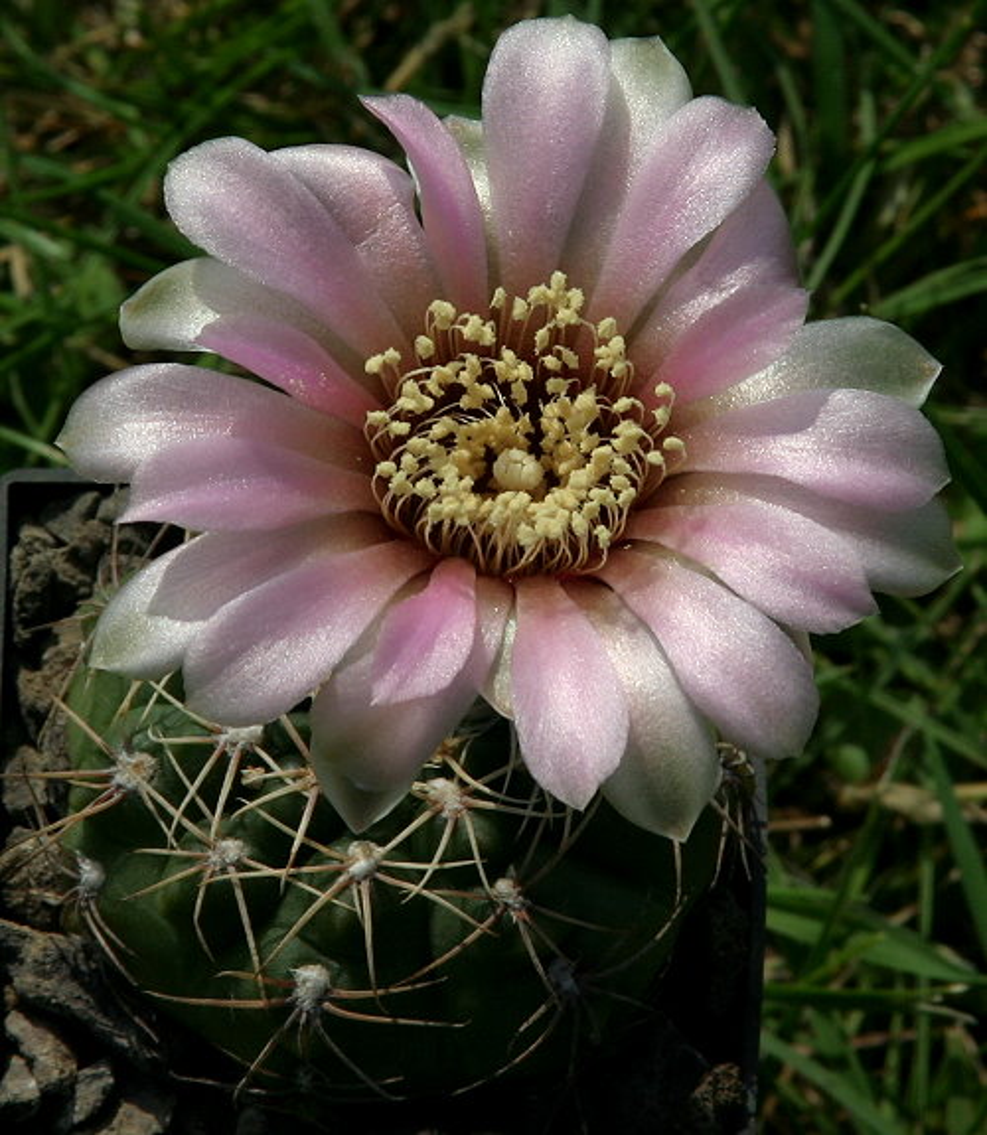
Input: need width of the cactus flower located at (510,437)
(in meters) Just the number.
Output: 0.063
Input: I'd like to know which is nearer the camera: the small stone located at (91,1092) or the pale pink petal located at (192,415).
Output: pale pink petal
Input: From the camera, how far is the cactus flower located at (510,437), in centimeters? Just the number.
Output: 19.5
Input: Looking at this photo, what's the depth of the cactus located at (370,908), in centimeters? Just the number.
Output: 18.8
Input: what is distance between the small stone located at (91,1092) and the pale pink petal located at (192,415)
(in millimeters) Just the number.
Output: 62
